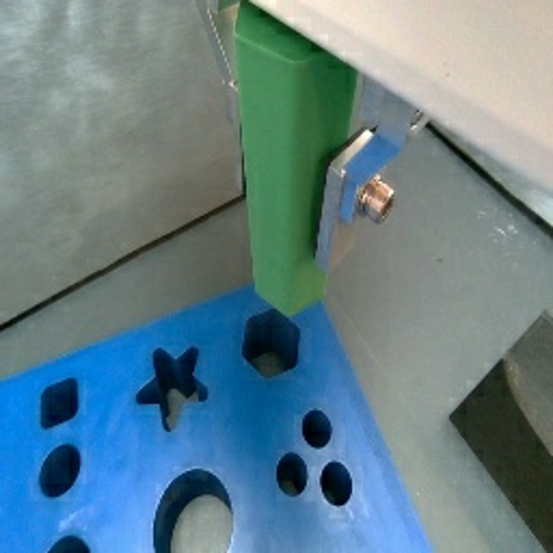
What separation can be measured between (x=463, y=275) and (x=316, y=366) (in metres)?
0.202

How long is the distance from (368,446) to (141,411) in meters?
0.142

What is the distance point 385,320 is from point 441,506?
0.389ft

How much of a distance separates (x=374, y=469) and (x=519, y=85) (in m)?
0.181

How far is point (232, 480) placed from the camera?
0.196 m

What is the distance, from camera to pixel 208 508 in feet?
0.763

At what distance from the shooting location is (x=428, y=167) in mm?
421

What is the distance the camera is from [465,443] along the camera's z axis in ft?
0.855

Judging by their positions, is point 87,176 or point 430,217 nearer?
point 87,176

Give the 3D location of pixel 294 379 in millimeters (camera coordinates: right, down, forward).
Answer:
(17, 50, 227)

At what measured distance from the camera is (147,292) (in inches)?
12.40

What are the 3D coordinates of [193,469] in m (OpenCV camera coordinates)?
(-0.045, 0.084, 0.198)

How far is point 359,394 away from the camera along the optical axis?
0.223 metres

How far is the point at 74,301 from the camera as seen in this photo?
1.009 feet

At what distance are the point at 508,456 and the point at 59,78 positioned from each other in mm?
416

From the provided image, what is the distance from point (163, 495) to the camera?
0.629ft

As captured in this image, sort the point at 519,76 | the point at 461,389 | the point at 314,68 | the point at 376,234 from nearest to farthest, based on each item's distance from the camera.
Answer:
the point at 519,76 → the point at 314,68 → the point at 461,389 → the point at 376,234

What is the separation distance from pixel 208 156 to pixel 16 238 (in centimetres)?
18.0

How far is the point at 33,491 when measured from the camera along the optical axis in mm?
188

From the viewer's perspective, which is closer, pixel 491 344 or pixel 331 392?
pixel 331 392

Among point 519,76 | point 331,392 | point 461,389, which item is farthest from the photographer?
point 461,389

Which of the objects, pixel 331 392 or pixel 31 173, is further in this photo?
pixel 31 173

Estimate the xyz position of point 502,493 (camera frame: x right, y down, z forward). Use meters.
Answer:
(0.170, 0.118, 0.245)
